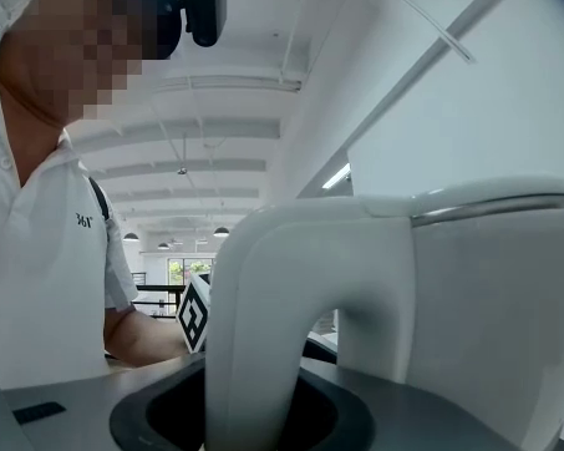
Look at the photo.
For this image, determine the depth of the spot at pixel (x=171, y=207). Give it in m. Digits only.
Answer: 5.35
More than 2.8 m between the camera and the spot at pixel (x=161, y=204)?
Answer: Yes
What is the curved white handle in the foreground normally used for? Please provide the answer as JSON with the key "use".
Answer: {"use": "gripping and lifting the object it is attached to"}
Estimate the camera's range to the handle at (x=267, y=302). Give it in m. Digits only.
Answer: 0.05
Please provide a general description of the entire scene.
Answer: A glossy white object with a thick, curved handle fills much of the foreground, above a dark grey surface with black edging. On the left stands a person in a white short-sleeved shirt, whose face has been pixelated. The background is a bright indoor space with white walls, a white beamed ceiling and hanging lamps.
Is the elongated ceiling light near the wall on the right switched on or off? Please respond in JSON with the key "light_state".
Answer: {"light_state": "on"}
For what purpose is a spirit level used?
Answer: A spirit level is used to check whether a surface is horizontal or vertical.
